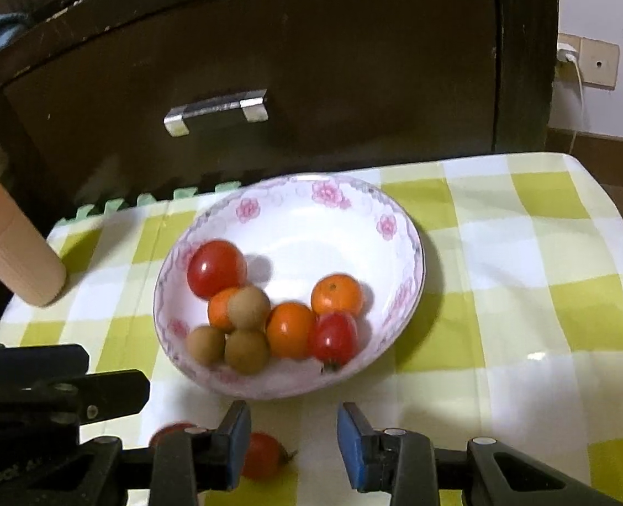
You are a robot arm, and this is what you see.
Operator: What depth does the camera see the surface at (77, 86) at in centimeters? Round it. Leave out the unit.
Robot: 32
Operator: What is the true 3D distance from the surface at (370, 240) to the surface at (611, 477) in centimeters? Round it. Leave out the unit.
Robot: 22
Operator: Depth difference? the surface at (370, 240) vs. the surface at (611, 477). Use centimeters. Round it. Leave out the unit.
Robot: 14
Operator: How far from the surface at (171, 60) is the surface at (77, 86) in centimeters? Round it. Leave out the unit.
Robot: 10
Operator: Which is at a greater distance from the camera, the surface at (142, 182) or the surface at (593, 341)?
Robot: surface at (142, 182)
Operator: Between the surface at (171, 60) and the surface at (508, 380), what's closest to the camera?
Robot: surface at (508, 380)
